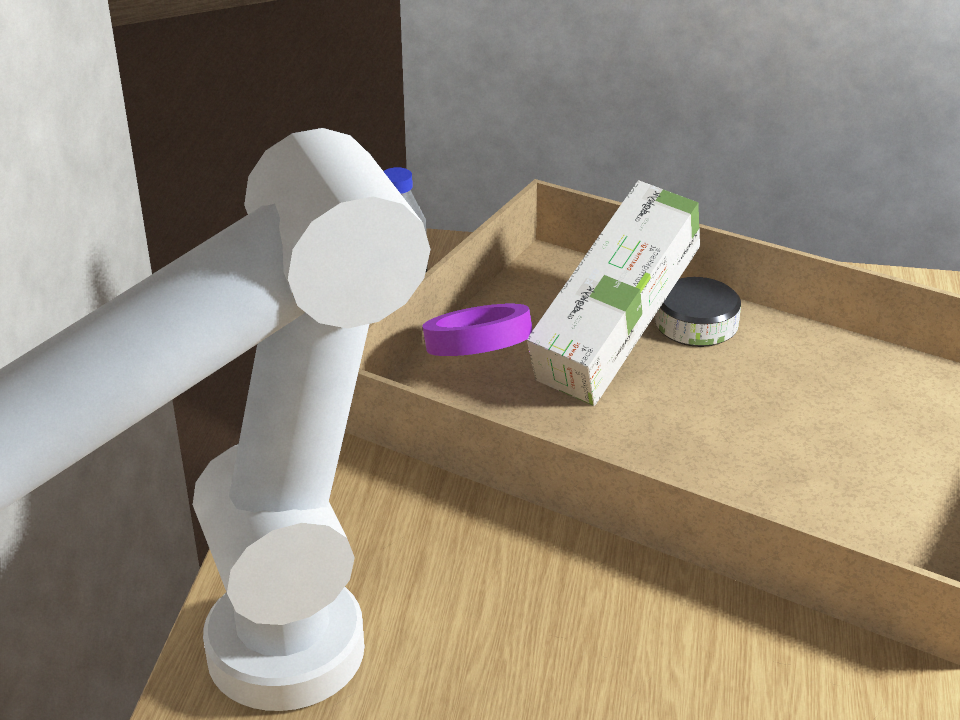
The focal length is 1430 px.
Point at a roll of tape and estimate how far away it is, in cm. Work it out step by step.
Location: (480, 334)
Edge pixels: (424, 338), (530, 321)
Span in pixels = √((530 - 424)² + (338 - 321)²) = 107 px
Actual span ≈ 10.0 cm
Depth = focal length × actual span / span in pixels = 1430 × 10.0 / 107 = 133.6 cm
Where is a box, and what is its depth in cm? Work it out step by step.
Location: (615, 292)
Edge pixels: (551, 386), (677, 195)
Span in pixels = √((677 - 551)² + (386 - 195)²) = 229 px
Actual span ≈ 22.6 cm
Depth = focal length × actual span / span in pixels = 1430 × 22.6 / 229 = 141.1 cm
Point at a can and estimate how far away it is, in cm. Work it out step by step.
Location: (699, 312)
Edge pixels: (661, 306), (739, 317)
Span in pixels = √((739 - 661)² + (317 - 306)²) = 79 px
Actual span ≈ 7.9 cm
Depth = focal length × actual span / span in pixels = 1430 × 7.9 / 79 = 143.0 cm
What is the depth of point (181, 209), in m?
3.171
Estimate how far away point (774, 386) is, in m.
1.389
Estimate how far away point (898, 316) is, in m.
1.428
